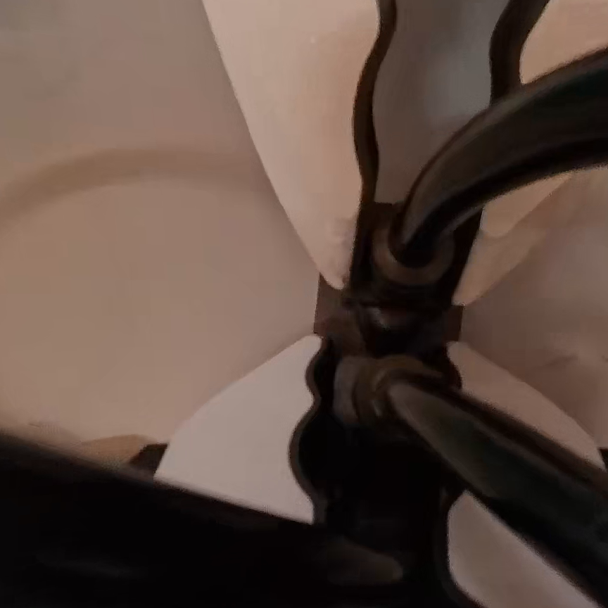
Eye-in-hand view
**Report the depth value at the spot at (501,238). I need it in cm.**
About 9.2 centimetres

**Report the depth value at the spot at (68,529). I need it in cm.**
About 4.0 centimetres

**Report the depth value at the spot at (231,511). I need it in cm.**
About 5.2 centimetres

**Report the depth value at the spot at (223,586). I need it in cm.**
About 4.9 centimetres

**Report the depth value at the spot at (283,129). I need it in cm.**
About 9.1 centimetres

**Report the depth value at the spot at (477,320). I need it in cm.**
About 17.0 centimetres

